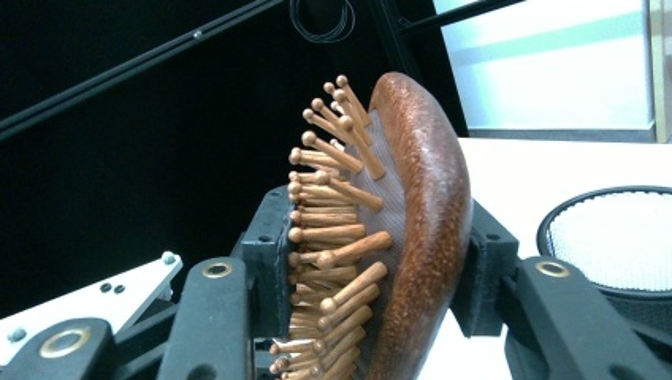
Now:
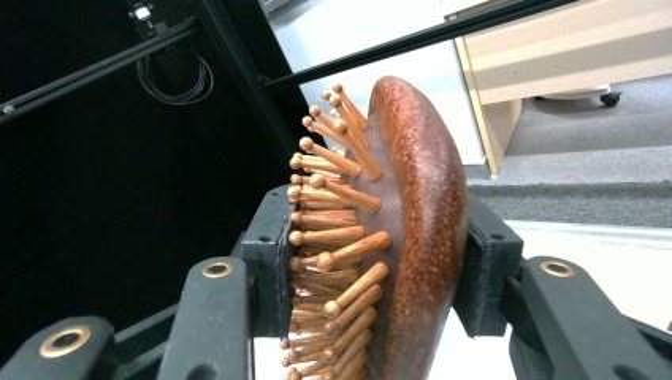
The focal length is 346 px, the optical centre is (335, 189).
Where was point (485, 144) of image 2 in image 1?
[657, 105]
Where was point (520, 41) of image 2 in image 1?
out of view
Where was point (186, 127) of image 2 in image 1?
[324, 66]
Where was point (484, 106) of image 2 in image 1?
[667, 57]
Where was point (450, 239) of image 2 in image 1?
on the gripper
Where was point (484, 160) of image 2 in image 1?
[650, 125]
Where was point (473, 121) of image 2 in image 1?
[647, 74]
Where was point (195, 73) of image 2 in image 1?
[339, 12]
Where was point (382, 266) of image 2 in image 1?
moved
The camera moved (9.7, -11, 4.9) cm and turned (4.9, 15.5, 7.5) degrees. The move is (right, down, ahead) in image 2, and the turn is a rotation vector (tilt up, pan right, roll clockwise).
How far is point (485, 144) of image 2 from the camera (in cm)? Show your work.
Match in image 1: (657, 105)
Lens distortion: small
Without the rotation = (657, 105) rotated by (-4.9, -15.5, -7.5) degrees = (502, 119)
Shift in y = 119 - 144 = -25 px
Pixels from centre = 119 - 189 = -70 px
Depth = (focal length × move down - pixels from centre × move ahead) / shift = (346 × (-11) - (-70) × 4.9) / (-25) = (-3806 - (-343)) / (-25) = -3463 / (-25) = 138.5 cm
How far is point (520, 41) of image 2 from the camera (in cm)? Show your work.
Match in image 1: out of view, so can't triangulate
Depth by eye ≈ 108.7 cm
